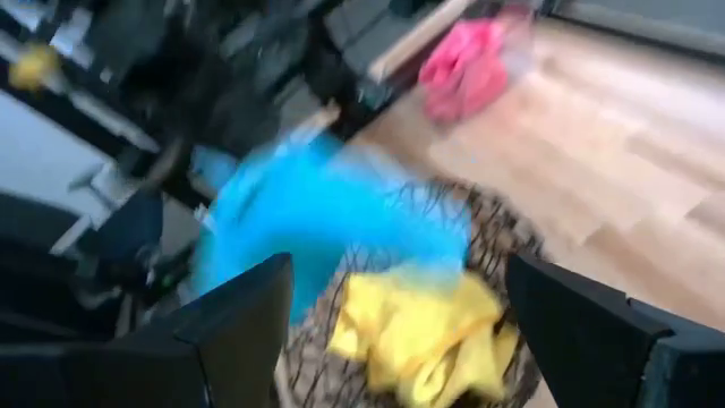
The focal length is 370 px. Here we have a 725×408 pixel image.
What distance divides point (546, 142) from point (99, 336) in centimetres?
284.6

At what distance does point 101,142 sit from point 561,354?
72.7cm

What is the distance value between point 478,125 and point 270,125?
1.465ft

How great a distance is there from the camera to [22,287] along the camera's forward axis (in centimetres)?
203.2

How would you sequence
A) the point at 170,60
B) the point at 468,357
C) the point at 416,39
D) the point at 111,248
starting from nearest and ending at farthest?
the point at 170,60, the point at 468,357, the point at 416,39, the point at 111,248

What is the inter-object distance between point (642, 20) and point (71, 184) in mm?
2935

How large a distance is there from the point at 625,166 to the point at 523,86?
231 mm

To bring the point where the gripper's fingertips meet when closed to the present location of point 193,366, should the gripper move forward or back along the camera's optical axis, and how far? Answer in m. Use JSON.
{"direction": "back", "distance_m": 0.053}

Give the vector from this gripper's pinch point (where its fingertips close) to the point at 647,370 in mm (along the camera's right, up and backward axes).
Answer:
(35, -8, 50)

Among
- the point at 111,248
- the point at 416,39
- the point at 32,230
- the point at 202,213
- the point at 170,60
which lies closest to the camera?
the point at 170,60

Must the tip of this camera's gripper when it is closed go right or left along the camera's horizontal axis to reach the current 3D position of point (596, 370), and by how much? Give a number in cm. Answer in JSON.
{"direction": "right", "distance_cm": 3.4}

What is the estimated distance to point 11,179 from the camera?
2268mm

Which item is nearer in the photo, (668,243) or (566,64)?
(668,243)

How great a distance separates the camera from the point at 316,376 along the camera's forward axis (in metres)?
0.511

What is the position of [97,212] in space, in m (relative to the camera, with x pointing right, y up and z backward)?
(-1.878, -0.044, -2.527)

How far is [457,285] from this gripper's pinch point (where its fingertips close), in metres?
0.352

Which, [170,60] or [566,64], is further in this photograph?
[566,64]

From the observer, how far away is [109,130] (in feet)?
1.984

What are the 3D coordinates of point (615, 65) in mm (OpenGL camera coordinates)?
(374, 213, -549)

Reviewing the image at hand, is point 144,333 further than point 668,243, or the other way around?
point 668,243

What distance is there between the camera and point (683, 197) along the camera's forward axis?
406 millimetres

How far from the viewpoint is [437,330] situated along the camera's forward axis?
1.326 feet

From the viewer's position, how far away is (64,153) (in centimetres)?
232.7

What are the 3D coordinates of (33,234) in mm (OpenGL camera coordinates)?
(-1635, -136, -1774)

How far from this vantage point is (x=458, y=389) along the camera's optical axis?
36.4cm

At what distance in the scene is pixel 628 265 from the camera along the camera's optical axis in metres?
0.398

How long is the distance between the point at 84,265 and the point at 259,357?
84.0 centimetres
